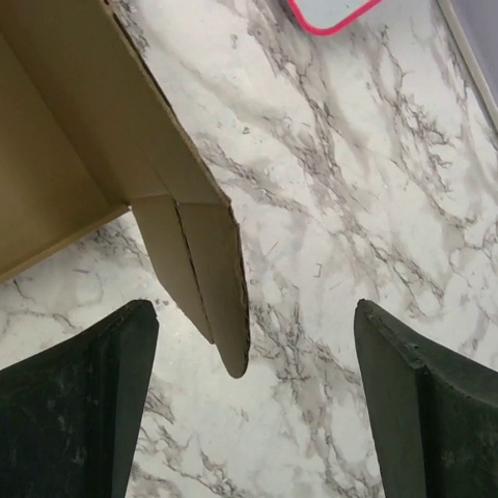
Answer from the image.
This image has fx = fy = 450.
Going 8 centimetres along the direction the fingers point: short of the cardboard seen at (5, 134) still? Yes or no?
yes
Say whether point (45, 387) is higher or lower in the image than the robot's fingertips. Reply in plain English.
In the image, point (45, 387) appears lower than the robot's fingertips.
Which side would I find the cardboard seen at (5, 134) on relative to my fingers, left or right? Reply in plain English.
The cardboard seen at (5, 134) is positioned to the gripper's left.
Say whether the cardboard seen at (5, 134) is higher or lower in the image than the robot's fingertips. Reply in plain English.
In the image, the cardboard seen at (5, 134) appears higher than the robot's fingertips.
